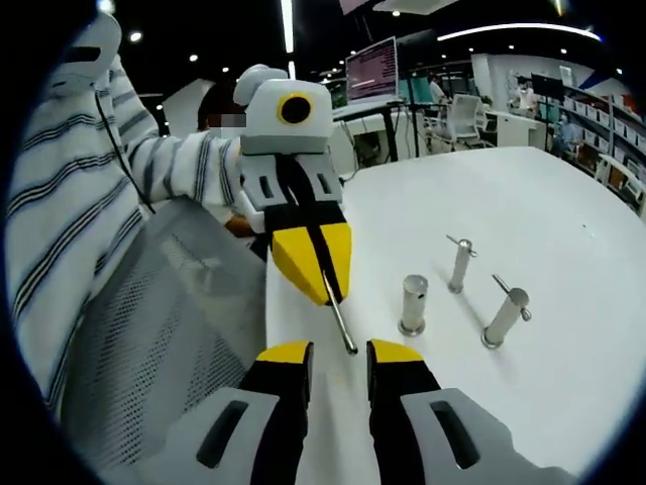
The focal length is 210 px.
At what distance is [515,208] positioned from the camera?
0.941ft

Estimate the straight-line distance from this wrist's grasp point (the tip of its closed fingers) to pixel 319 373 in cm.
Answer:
7.2

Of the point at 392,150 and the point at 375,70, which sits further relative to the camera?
the point at 392,150

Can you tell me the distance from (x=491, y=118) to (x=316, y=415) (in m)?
3.88

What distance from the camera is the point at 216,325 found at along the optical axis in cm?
20.9

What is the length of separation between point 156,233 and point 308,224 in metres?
0.20

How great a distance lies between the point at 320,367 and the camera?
0.18 meters

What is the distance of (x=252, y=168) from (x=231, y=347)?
0.19 m

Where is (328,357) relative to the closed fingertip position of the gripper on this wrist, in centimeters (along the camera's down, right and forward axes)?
(4.1, -0.8, 5.8)

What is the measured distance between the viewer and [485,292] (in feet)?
0.62

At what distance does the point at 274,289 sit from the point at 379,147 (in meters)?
2.52

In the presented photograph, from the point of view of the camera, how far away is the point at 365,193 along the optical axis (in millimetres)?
438

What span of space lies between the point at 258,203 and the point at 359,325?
5.87 inches

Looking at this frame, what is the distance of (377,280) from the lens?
24.7 cm

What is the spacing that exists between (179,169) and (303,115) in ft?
0.68

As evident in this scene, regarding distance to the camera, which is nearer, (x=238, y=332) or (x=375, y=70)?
(x=238, y=332)

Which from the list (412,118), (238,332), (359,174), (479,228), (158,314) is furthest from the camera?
(412,118)

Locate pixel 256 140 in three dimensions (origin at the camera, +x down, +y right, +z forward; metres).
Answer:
(-0.082, -0.058, 0.144)

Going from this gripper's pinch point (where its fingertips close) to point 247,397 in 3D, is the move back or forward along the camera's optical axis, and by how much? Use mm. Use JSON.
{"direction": "back", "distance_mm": 70}

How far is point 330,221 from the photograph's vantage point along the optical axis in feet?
0.45

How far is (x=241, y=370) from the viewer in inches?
7.74

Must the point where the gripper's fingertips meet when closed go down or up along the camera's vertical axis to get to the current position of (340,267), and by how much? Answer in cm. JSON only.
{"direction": "up", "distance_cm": 5.1}

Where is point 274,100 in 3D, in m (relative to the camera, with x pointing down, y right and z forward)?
(-0.104, -0.042, 0.122)

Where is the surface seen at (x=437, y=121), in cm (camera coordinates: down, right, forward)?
(-146.5, 122.0, 196.9)

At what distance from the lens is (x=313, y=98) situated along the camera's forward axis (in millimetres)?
129

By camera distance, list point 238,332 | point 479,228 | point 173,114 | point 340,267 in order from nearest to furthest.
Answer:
point 340,267 < point 238,332 < point 479,228 < point 173,114
